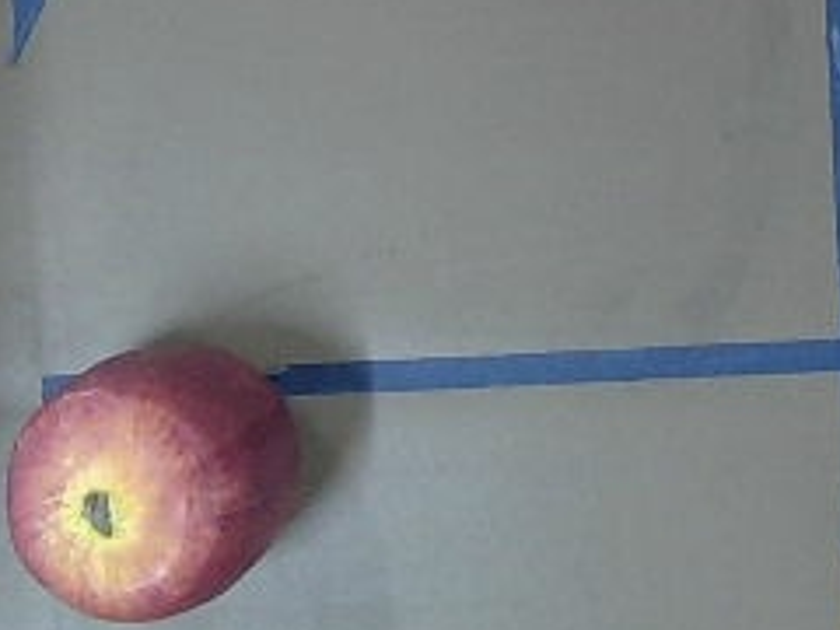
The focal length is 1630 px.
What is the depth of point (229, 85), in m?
0.487
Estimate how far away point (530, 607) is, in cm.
50.1
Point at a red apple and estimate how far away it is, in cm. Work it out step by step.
Pixel: (155, 470)
Opposite edges: (47, 585), (260, 372)
Size in the image = sqrt((260 - 47)^2 + (585 - 372)^2) = 301 px
Actual size ≈ 8.1 cm
Depth = focal length * actual size / size in the image = 1630 * 8.1 / 301 = 43.9 cm
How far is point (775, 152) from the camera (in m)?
0.485
